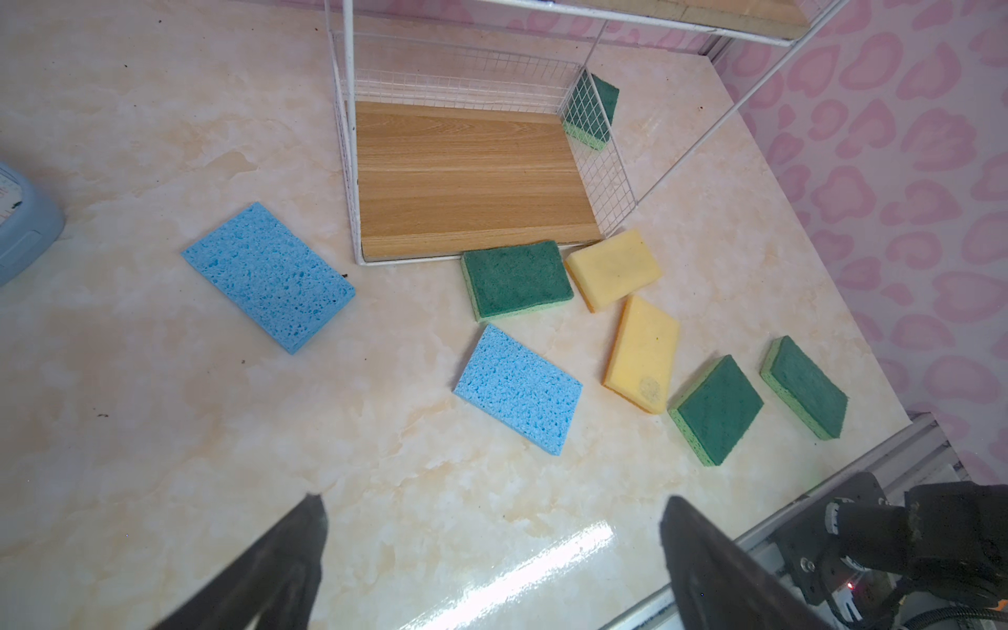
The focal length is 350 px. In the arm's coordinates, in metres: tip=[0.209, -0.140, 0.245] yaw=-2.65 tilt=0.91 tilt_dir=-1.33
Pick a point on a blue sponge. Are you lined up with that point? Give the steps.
Blue sponge: at (266, 276)
Where the gripper would land if it went straight down: (407, 485)
Offset right in the image ~ -0.137 m
Offset up in the image ~ 0.160 m
Image right, in the arm's axes = (cos(yaw), sin(yaw)) = (cos(-2.65), sin(-2.65)) = (-0.882, -0.472)
Image up, in the arm's axes = (-sin(yaw), cos(yaw)) = (0.472, -0.882)
Move = offset right * image right + offset up * image up = -0.137 * (-0.882, -0.472) + 0.160 * (0.472, -0.882) = (0.196, -0.076) m
New position = tip + move = (0.209, -0.140) + (0.196, -0.076) = (0.405, -0.216) m
Length of the move = sqrt(0.196**2 + (-0.076)**2) = 0.210 m
Lined up (within 0.02 m)? 0.210 >= 0.02, so no
